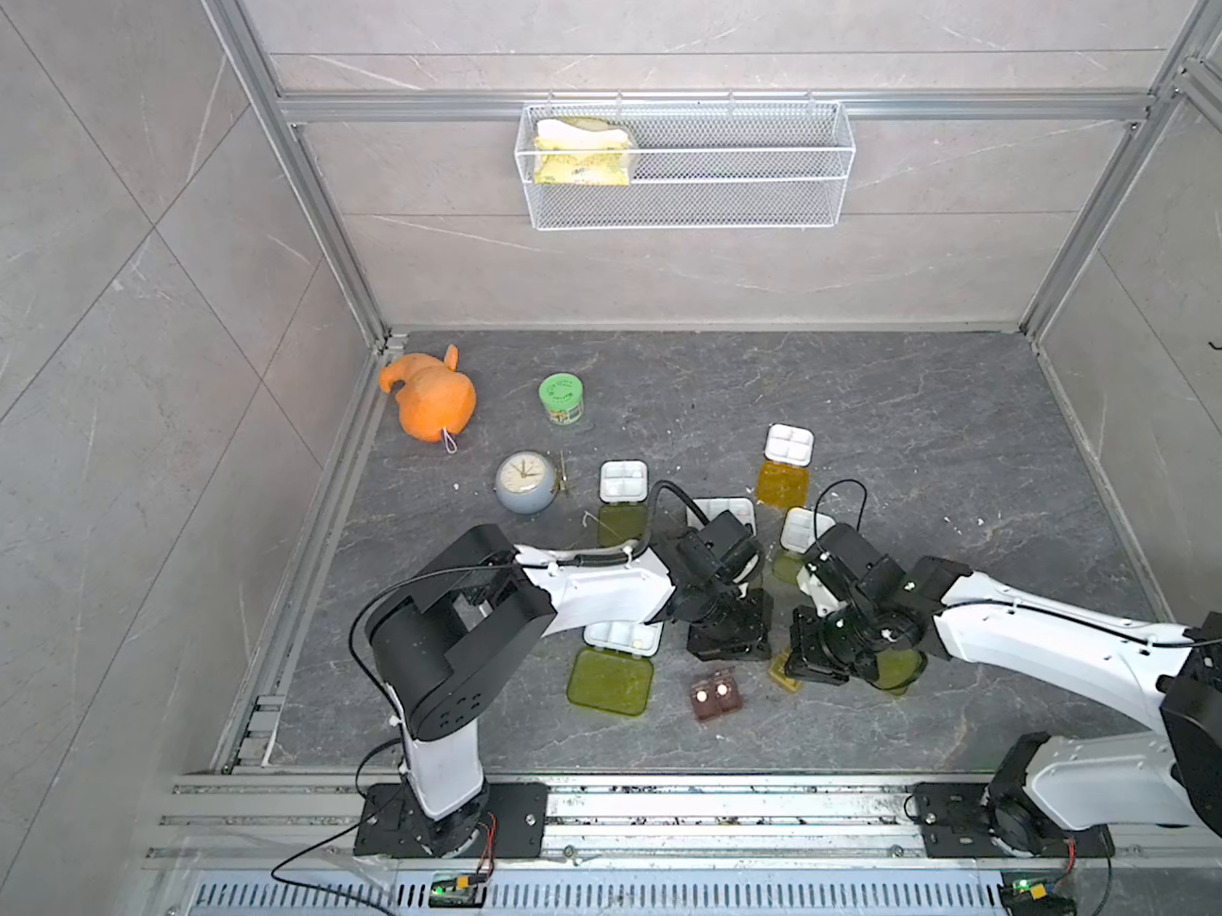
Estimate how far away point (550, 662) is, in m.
0.865
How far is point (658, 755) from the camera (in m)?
0.800
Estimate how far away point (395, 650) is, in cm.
48.5
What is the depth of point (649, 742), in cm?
80.6
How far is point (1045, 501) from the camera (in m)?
1.015
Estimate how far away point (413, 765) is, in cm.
57.4
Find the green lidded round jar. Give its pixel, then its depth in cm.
(561, 394), 107.8 cm
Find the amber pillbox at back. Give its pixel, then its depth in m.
(783, 478), 1.040 m
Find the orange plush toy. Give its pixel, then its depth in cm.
(435, 398), 103.0 cm
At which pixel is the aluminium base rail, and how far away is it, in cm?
(866, 832), 74.7 cm
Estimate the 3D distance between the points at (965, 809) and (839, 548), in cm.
34.8
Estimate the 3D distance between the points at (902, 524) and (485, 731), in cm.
61.6
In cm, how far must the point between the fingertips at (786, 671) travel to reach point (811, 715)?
6.1
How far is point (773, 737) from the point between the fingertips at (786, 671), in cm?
7.4
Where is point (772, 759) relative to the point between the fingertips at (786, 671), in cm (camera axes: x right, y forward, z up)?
-2.0, -3.0, -8.9
